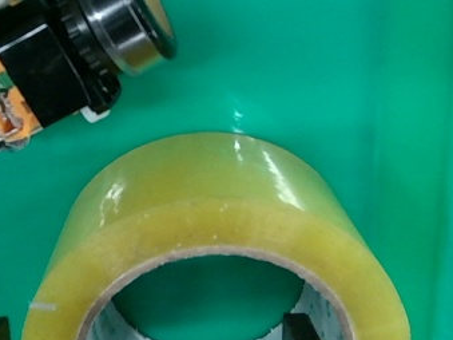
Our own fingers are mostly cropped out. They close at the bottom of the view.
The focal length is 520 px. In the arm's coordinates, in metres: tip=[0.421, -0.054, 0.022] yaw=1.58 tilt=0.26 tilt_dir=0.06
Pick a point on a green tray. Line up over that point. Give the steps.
Green tray: pixel (444, 76)
Going straight down, the gripper lands at: (151, 274)
Error right in the picture ≈ 0.087 m
Error up in the picture ≈ 0.078 m
Picture right, in the arm's axes = (cos(yaw), sin(yaw)) = (cos(1.58), sin(1.58)) = (-0.009, 1.000)
Picture up, in the arm's axes = (-sin(yaw), cos(yaw)) = (-1.000, -0.009)
Move = error right × picture right + error up × picture up = 0.087 × (-0.009, 1.000) + 0.078 × (-1.000, -0.009) = (-0.079, 0.086) m
Goal = tip + move = (0.421, -0.054) + (-0.079, 0.086) = (0.342, 0.032) m
Distance to move = √((-0.079)² + 0.086²) = 0.117 m
Lined up to begin with (within 0.02 m)? 0.117 ≥ 0.02, so no
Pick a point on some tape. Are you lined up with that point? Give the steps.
Tape: pixel (218, 197)
Going straight down, the gripper lands at: (151, 274)
Error right in the picture ≈ 0.020 m
Error up in the picture ≈ 0.054 m
Picture right, in the arm's axes = (cos(yaw), sin(yaw)) = (cos(1.58), sin(1.58)) = (-0.009, 1.000)
Picture up, in the arm's axes = (-sin(yaw), cos(yaw)) = (-1.000, -0.009)
Move = error right × picture right + error up × picture up = 0.020 × (-0.009, 1.000) + 0.054 × (-1.000, -0.009) = (-0.054, 0.020) m
Goal = tip + move = (0.421, -0.054) + (-0.054, 0.020) = (0.367, -0.034) m
Distance to move = √((-0.054)² + 0.020²) = 0.058 m
Lined up (within 0.02 m)? 0.058 ≥ 0.02, so no
